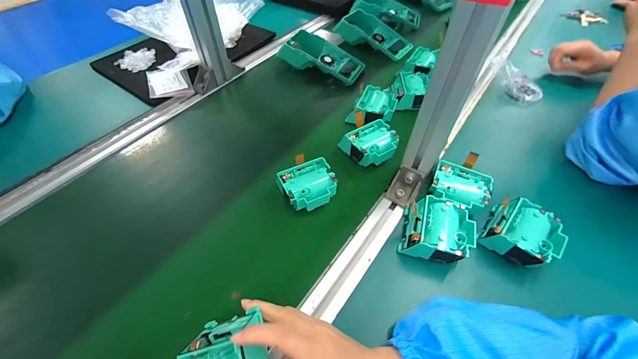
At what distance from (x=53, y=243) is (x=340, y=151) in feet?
1.449

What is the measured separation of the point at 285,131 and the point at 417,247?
1.134 feet

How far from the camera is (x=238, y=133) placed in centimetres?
56.3

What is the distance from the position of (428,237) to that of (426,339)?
4.68 inches

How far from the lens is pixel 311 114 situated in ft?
1.979

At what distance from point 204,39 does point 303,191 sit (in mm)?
363

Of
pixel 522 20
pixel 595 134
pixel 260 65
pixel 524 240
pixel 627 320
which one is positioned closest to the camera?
pixel 627 320

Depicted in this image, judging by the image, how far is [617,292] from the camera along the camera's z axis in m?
0.387

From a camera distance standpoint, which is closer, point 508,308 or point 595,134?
point 508,308

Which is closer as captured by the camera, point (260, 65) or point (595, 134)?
point (595, 134)

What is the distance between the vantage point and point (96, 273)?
45.6 cm

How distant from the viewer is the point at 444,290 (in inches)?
13.74

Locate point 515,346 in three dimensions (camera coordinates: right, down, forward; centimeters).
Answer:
(17.3, 14.7, 25.4)

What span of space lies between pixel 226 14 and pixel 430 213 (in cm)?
62.2

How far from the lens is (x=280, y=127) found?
587 mm

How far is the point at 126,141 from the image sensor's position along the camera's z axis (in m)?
0.512

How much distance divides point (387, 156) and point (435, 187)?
0.092 m

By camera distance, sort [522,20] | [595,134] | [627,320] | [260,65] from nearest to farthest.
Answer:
[627,320] < [595,134] < [260,65] < [522,20]

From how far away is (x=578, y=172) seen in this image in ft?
1.524

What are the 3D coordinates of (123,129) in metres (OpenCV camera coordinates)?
(-0.352, -0.090, 0.519)

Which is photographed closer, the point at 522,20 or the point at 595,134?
the point at 595,134

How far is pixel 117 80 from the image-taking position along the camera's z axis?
1.944 ft

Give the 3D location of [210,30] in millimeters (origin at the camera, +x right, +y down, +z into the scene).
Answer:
(-198, -273, 528)
